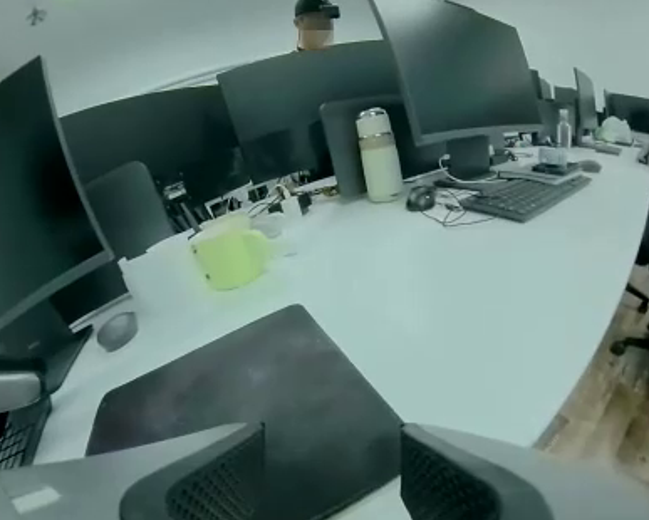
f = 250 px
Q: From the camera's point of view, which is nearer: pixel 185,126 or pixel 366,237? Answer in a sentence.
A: The closer one is pixel 366,237.
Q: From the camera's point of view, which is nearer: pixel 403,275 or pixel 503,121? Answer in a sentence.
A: The closer one is pixel 403,275.
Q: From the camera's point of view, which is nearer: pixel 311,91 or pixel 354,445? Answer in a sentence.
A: The closer one is pixel 354,445.
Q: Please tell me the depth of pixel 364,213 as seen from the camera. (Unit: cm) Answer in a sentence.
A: The depth is 54.7 centimetres.
